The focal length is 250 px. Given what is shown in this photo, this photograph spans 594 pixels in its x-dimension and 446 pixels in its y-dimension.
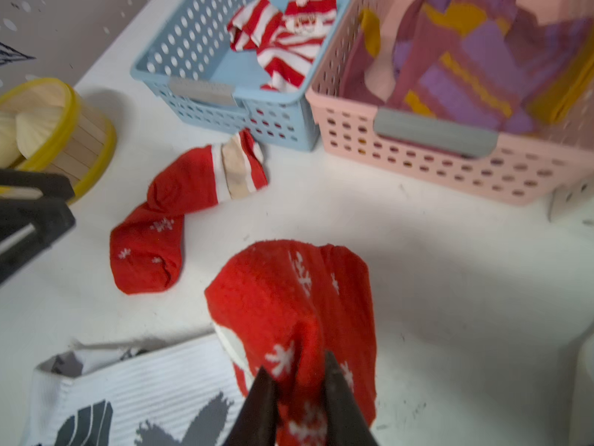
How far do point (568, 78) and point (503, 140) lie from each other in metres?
0.12

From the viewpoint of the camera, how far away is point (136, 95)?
38.9 centimetres

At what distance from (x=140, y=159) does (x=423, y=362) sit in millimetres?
386

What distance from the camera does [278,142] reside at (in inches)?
11.20

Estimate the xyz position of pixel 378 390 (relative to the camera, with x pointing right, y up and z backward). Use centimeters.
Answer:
(6.3, -12.1, -19.6)

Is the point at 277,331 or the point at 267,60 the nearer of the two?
the point at 277,331

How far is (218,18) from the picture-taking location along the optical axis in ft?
1.14

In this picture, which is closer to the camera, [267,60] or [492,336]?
[492,336]

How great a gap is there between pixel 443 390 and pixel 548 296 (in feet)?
0.35

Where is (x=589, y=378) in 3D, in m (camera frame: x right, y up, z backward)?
(0.193, -0.096, -0.166)

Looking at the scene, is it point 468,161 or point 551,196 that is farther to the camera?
point 551,196

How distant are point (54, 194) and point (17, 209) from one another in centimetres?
6.2

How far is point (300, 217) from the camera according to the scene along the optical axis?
0.855 ft

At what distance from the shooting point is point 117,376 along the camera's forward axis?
0.21 m

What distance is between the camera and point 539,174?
17.9 centimetres

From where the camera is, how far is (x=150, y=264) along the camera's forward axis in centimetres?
26.2

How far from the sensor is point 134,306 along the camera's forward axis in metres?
0.26
